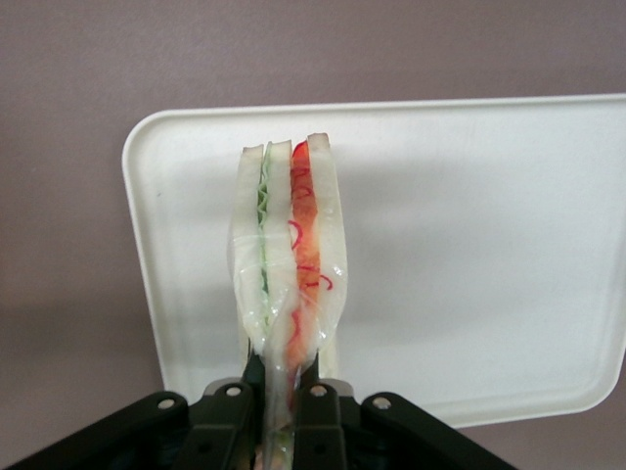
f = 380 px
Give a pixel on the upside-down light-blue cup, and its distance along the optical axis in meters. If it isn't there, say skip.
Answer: skip
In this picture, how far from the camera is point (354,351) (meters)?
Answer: 0.303 meters, roughly.
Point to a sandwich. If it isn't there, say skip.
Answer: (286,284)
